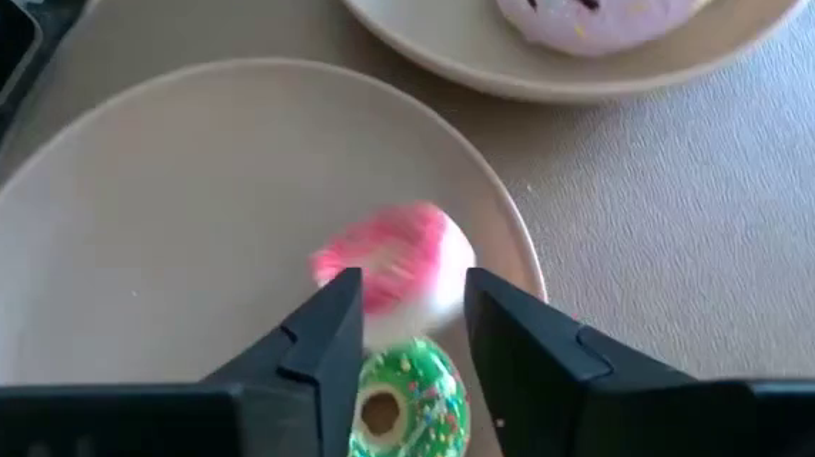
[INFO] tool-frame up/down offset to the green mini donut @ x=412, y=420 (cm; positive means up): -5
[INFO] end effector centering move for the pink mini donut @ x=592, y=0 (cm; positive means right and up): (7, 7)
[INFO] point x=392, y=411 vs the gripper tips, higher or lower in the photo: lower
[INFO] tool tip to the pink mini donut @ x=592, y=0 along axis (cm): 9
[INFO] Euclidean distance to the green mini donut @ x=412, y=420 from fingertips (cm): 5
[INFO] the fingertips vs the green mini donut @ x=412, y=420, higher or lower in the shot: higher
